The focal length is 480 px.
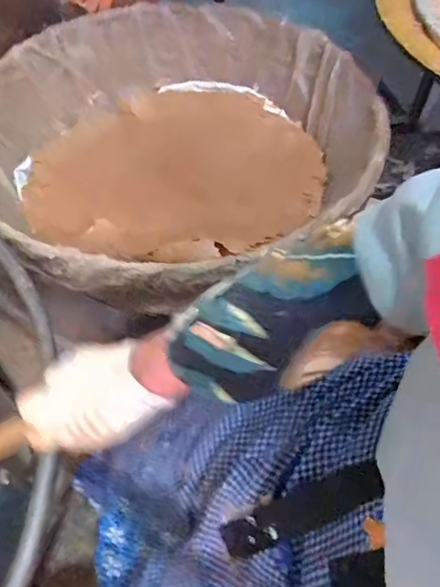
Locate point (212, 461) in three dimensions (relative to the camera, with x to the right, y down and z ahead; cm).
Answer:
(-0.8, 17.1, 48.6)

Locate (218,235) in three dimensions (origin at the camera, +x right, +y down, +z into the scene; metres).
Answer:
(-0.004, -0.120, 0.987)

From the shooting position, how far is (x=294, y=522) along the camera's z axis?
406mm

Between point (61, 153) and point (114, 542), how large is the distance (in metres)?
0.806

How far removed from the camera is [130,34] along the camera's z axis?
114.2 cm

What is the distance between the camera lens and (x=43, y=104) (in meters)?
1.061

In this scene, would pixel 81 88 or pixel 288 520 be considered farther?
pixel 81 88

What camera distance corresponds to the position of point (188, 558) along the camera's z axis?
46.6cm

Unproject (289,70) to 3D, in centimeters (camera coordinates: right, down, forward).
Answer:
(15.9, -50.9, 109.4)

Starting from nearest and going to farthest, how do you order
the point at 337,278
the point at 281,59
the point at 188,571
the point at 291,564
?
the point at 337,278, the point at 291,564, the point at 188,571, the point at 281,59

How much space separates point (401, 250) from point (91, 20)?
3.656ft

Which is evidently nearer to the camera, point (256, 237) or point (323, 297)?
point (323, 297)

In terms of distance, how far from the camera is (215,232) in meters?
0.986

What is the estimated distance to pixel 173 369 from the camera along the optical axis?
37.6 cm

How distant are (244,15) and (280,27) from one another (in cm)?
8.6

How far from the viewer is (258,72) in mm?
1134

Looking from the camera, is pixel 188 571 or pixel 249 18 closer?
pixel 188 571

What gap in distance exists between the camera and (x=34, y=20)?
1102 millimetres

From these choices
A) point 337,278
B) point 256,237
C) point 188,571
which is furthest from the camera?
point 256,237

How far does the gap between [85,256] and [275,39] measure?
71.6cm

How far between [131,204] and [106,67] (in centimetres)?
48.2

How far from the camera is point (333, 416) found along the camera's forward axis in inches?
16.99

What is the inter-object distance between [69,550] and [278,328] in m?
0.708
